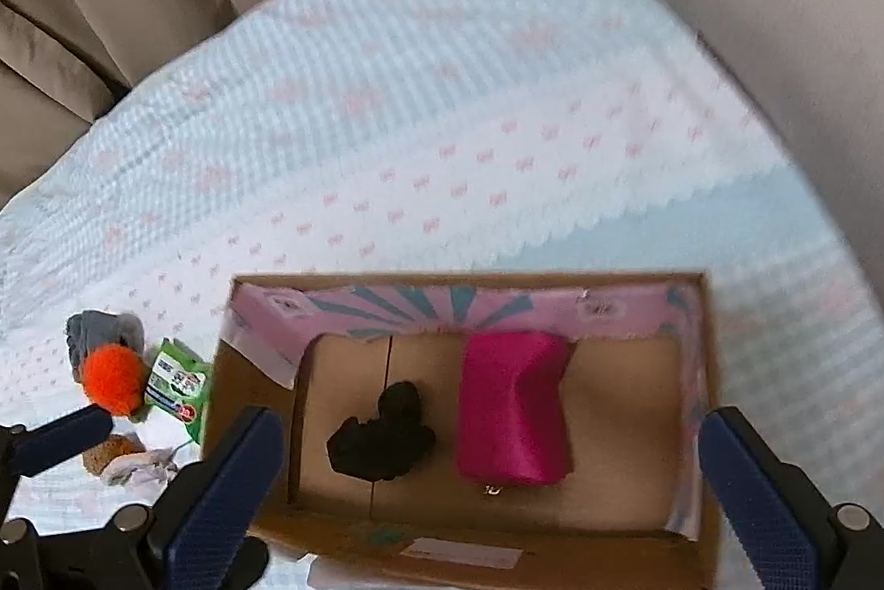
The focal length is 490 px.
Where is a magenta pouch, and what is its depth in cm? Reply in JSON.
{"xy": [511, 430], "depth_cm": 28.7}
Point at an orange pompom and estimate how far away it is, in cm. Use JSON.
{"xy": [112, 376], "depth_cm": 38.0}
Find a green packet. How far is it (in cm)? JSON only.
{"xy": [179, 383], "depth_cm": 38.8}
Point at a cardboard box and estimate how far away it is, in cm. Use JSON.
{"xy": [591, 535], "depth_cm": 28.4}
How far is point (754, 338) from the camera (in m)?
0.316
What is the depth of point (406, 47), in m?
0.515
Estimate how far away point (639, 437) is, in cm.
30.4
